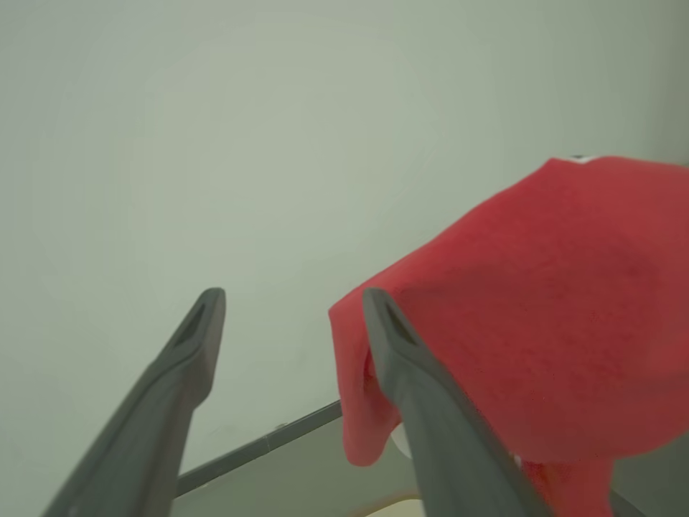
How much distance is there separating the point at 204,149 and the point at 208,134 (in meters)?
0.019

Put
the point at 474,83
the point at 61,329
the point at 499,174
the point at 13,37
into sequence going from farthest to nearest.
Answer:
1. the point at 499,174
2. the point at 474,83
3. the point at 61,329
4. the point at 13,37

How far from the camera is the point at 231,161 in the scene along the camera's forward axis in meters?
0.437

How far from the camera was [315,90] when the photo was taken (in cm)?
46.3

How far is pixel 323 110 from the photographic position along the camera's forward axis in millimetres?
479

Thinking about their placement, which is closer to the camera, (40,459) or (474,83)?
(40,459)

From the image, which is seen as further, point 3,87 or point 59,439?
point 59,439

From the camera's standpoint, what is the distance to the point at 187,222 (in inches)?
17.13

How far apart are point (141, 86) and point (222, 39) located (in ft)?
0.353

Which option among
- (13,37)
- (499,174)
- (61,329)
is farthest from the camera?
(499,174)

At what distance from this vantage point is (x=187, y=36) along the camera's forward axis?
358mm

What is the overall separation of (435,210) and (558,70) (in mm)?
370

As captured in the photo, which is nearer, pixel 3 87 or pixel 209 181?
pixel 3 87

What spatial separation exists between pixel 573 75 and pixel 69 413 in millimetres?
1064

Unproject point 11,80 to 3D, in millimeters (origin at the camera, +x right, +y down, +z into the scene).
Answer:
(-323, -174, 287)

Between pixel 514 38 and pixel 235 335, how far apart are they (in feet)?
2.244

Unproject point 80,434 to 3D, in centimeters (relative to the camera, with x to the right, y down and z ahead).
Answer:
(-38.2, 25.7, 46.1)

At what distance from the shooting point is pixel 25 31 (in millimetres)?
280

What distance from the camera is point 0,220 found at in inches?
12.71

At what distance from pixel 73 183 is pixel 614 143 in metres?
1.141

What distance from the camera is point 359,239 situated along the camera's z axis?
601 millimetres

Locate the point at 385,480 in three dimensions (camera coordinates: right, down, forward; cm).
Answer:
(7.1, 38.7, 62.8)

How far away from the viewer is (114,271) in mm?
407
